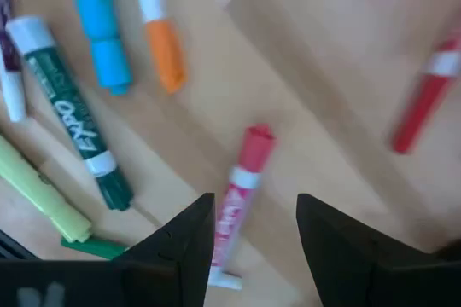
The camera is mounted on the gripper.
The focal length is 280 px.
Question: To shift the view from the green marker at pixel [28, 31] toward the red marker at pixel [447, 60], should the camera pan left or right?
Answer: right

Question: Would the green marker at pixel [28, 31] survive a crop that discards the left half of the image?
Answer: no

